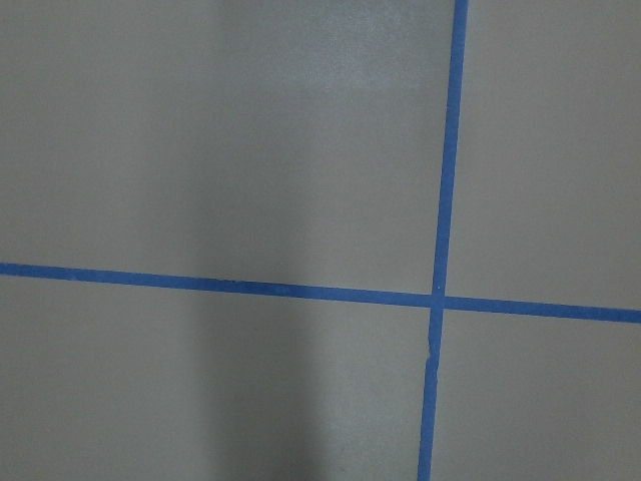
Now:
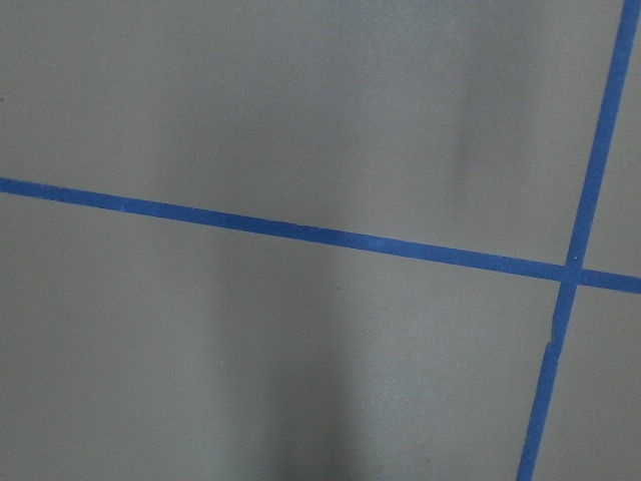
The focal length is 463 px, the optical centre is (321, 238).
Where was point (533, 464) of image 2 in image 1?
[429, 462]
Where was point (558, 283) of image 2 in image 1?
[428, 308]
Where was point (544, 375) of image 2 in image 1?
[427, 385]
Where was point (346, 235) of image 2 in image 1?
[259, 285]
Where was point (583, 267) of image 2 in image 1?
[445, 294]
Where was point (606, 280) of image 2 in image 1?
[464, 303]
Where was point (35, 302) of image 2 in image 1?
[2, 363]
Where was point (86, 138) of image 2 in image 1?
[44, 223]
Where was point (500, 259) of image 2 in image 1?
[381, 293]
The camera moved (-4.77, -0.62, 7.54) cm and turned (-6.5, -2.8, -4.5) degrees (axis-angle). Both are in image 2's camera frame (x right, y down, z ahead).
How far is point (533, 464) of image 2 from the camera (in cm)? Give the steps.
In image 1: (429, 462)
Lens distortion: small
Corrected for the turn = (429, 462) rotated by (6.5, 2.8, 4.5) degrees = (432, 411)
Shift in x = 432 - 533 = -101 px
Pixels from centre = 432 - 321 = 111 px
Depth = (focal length * move right - pixels from centre * move ahead) / shift = (463 * (-4.77) - 111 * 7.54) / (-101) = (-2208.51 - 836.94) / (-101) = -3045.45 / (-101) = 30.2 cm
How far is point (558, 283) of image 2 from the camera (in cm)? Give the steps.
In image 1: (428, 308)
Lens distortion: small
Corrected for the turn = (428, 308) rotated by (6.5, 2.8, 4.5) degrees = (447, 265)
Shift in x = 447 - 558 = -111 px
Pixels from centre = 447 - 321 = 126 px
Depth = (focal length * move right - pixels from centre * move ahead) / shift = (463 * (-4.77) - 126 * 7.54) / (-111) = (-2208.51 - 950.04) / (-111) = -3158.55 / (-111) = 28.5 cm
